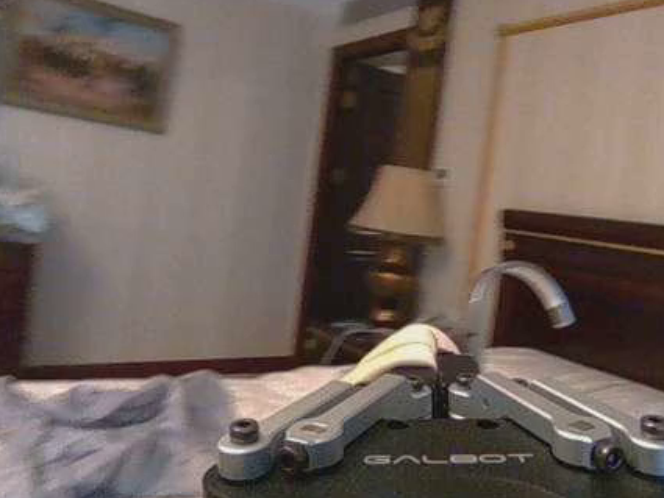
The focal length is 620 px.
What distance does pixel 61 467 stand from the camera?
1.009 metres

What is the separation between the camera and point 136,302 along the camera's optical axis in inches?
139.97

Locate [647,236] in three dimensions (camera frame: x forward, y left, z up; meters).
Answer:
(1.918, -1.033, 0.040)

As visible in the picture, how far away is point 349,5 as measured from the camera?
3785mm

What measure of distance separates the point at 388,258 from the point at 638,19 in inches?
55.33

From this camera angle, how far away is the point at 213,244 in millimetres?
3737

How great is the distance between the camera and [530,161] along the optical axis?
8.035 feet

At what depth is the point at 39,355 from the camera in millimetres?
3343

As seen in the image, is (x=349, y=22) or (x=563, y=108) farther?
(x=349, y=22)

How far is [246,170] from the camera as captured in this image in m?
3.780

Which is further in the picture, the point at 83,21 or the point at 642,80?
the point at 83,21

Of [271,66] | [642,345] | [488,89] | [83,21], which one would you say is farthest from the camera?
[271,66]

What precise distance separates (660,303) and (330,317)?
231.1cm

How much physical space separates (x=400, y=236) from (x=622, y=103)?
1058mm

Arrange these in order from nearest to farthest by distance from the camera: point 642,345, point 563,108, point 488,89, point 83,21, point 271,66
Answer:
1. point 642,345
2. point 563,108
3. point 488,89
4. point 83,21
5. point 271,66

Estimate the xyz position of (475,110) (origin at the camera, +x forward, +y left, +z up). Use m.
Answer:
(2.747, -0.659, 0.637)

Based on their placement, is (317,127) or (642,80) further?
(317,127)

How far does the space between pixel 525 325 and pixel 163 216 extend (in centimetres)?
214.5

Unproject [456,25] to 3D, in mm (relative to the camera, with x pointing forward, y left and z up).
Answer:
(2897, -606, 1084)

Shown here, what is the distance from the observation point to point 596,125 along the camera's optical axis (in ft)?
7.161

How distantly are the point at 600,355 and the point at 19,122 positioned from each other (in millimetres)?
2863

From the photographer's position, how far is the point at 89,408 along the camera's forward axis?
117.7 cm

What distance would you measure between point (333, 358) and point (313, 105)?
1975mm
